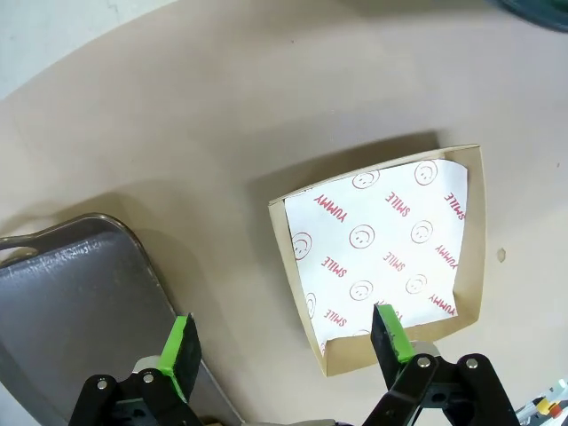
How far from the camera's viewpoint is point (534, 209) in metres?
0.213

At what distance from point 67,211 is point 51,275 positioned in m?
0.061

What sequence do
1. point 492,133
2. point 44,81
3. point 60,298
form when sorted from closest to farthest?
point 44,81, point 492,133, point 60,298

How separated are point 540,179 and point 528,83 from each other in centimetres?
8.0

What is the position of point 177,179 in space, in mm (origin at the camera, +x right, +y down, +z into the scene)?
(-64, -23, 187)

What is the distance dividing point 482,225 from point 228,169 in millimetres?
169

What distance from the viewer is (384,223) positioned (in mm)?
204

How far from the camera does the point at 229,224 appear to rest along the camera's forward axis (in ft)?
0.655

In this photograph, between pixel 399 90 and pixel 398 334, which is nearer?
pixel 398 334

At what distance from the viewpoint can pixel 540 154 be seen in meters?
0.196

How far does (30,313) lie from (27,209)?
0.348ft

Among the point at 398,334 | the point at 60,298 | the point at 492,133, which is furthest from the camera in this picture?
the point at 60,298

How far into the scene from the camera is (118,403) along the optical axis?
82 millimetres

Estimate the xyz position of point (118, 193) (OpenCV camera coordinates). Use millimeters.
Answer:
(-106, -15, 187)

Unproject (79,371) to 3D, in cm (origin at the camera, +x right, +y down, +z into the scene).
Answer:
(-19.7, 14.9, 24.0)

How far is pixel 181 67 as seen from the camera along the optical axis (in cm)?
16.5

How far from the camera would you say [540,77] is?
0.174 meters

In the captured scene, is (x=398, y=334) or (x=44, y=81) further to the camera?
(x=44, y=81)

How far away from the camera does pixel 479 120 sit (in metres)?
0.185

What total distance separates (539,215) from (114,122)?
333 mm

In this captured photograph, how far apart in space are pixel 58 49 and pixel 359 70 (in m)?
0.194

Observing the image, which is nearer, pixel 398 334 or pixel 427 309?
pixel 398 334

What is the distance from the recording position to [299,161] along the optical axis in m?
0.189
